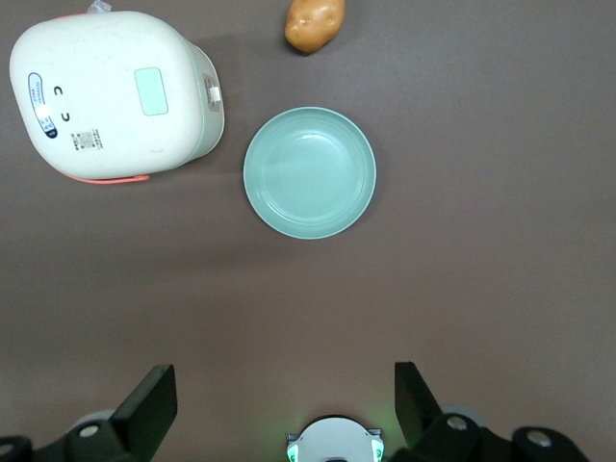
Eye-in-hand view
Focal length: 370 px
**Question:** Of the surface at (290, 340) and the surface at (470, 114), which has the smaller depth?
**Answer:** The surface at (470, 114).

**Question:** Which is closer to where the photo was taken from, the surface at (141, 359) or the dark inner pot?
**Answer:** No dark inner pot in view.

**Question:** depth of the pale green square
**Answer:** 37.0 centimeters.

